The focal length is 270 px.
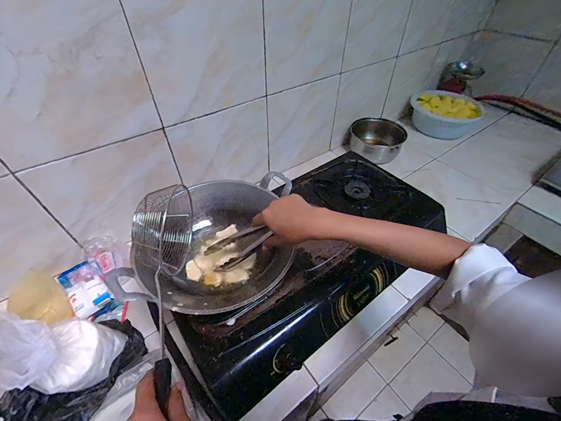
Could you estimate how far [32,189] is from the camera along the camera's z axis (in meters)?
0.56

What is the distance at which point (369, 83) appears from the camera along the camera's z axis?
115.1cm

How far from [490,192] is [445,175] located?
0.16m

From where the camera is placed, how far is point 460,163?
1.06m

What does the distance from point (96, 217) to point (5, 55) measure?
37.1 cm

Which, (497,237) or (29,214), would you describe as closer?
(29,214)

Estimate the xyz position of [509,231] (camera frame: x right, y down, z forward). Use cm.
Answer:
(80.7, 7.5, 93.7)

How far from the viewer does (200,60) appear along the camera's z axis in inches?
23.19

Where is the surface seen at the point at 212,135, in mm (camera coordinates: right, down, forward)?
(-191, -210, 748)

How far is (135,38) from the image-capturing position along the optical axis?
50.7cm

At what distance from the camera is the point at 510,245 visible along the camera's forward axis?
973 mm

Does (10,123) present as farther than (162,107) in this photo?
No

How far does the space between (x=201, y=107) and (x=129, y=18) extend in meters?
0.21

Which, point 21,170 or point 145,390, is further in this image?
point 21,170

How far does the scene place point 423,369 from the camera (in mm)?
1246

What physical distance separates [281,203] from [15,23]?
49.1 cm

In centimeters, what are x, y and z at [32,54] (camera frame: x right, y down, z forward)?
(-40.7, -25.6, 43.6)

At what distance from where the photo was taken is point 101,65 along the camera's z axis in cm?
50.1

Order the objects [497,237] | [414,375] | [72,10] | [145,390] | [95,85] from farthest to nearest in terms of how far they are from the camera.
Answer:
[414,375] > [497,237] > [95,85] > [72,10] > [145,390]

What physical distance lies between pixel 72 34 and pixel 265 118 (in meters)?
0.48

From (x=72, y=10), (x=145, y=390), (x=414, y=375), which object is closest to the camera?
(x=145, y=390)

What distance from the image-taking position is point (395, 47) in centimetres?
103.8

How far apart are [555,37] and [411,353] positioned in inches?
59.65
